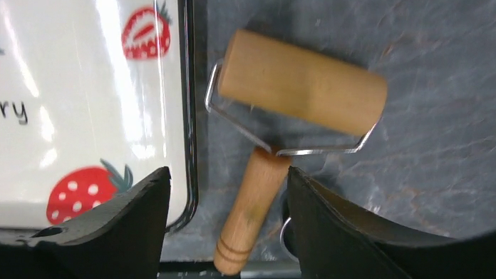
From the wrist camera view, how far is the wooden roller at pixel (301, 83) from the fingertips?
About 6.6 cm straight-line.
